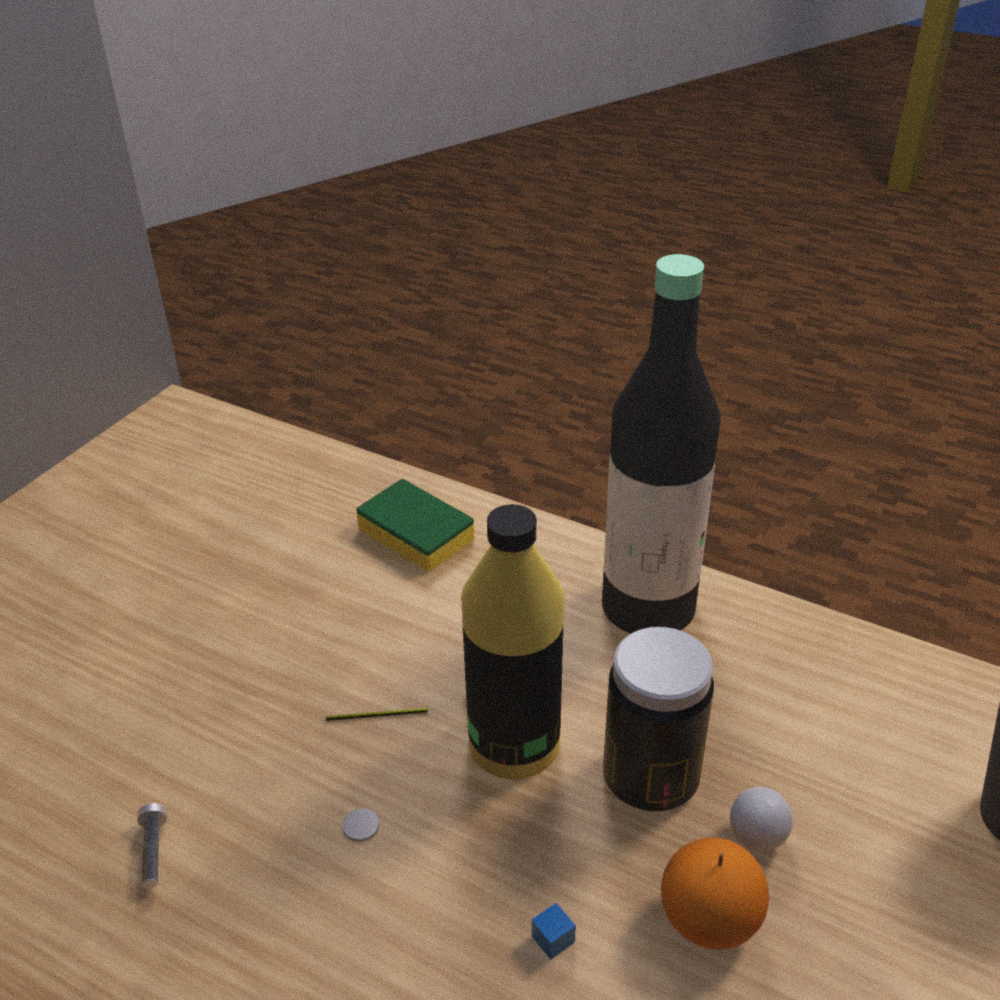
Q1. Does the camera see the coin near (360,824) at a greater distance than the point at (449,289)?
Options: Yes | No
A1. No

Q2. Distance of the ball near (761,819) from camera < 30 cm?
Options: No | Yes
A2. No

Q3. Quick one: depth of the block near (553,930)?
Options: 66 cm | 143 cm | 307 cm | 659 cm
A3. 66 cm

